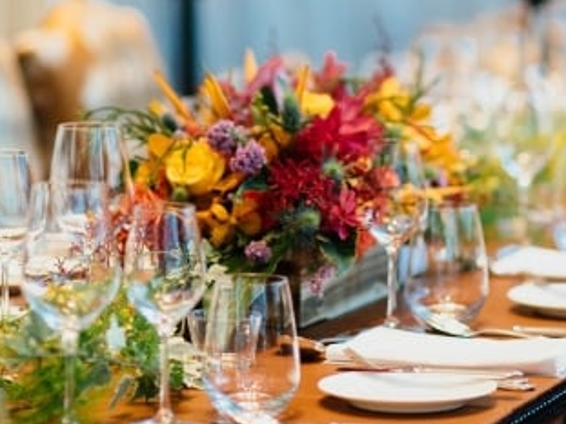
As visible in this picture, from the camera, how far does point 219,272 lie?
2.55 meters

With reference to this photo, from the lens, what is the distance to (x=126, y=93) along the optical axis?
4.68 metres

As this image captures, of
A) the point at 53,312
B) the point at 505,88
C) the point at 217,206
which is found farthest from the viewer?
the point at 505,88

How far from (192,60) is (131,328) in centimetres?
379

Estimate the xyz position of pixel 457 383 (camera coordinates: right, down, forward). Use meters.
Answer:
(0.18, 0.17, 2.31)

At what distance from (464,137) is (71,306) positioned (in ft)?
5.68

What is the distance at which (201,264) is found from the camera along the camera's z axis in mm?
2208

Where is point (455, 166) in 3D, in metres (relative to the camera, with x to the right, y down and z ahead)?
(0.24, -0.06, 3.19)

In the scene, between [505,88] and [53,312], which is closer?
[53,312]

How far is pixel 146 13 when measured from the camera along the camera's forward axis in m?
6.07

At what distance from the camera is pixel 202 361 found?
2121 millimetres

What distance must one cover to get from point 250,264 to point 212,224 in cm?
6

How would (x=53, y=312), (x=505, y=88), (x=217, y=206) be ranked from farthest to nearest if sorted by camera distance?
1. (x=505, y=88)
2. (x=217, y=206)
3. (x=53, y=312)

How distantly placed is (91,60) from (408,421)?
95.8 inches

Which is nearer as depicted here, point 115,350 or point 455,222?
point 115,350

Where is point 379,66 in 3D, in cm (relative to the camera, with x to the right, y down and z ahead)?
(14, -21, 323)

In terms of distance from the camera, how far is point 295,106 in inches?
107

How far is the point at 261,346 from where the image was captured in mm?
2109

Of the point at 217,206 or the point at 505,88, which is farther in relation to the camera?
the point at 505,88

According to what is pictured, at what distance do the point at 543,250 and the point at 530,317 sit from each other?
1.67 ft

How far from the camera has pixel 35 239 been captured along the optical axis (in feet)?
7.28

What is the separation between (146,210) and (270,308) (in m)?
0.25

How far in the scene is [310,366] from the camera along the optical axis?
8.24ft
